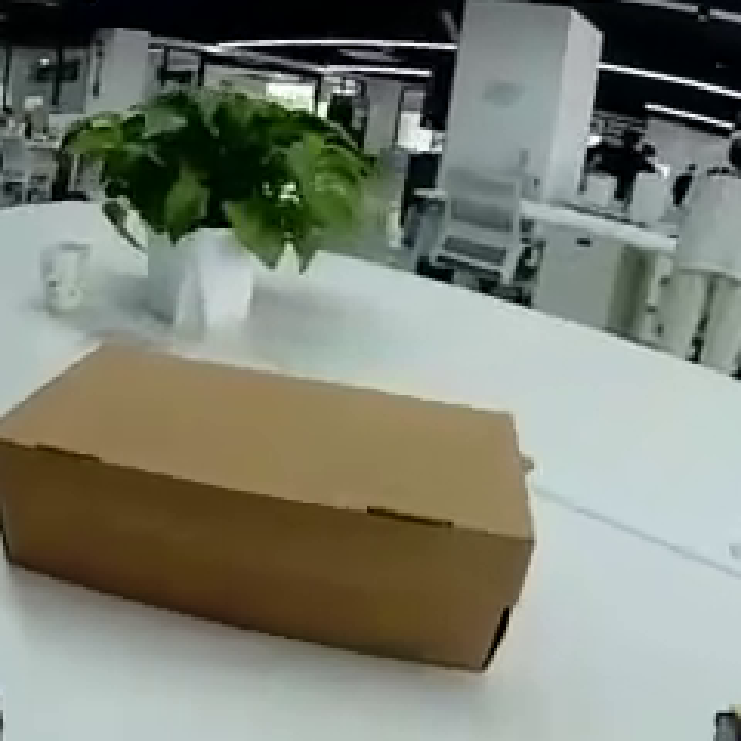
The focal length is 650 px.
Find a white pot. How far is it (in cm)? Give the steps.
Position in the image: (202, 276)
Endpoints: (149, 280), (251, 280)
Apparent size = 251 - 149 = 102 px
Physical size ≈ 13.3 cm
Distance from the camera = focal length · physical size / apparent size = 650 · 13.3 / 102 = 84.8 cm
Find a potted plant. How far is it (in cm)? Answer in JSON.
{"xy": [236, 180], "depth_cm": 72.1}
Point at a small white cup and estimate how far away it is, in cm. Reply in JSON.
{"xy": [63, 260], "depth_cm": 78.8}
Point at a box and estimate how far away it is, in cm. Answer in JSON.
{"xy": [297, 507], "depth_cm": 30.3}
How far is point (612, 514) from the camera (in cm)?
50.2
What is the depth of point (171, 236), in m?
0.646
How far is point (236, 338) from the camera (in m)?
0.781
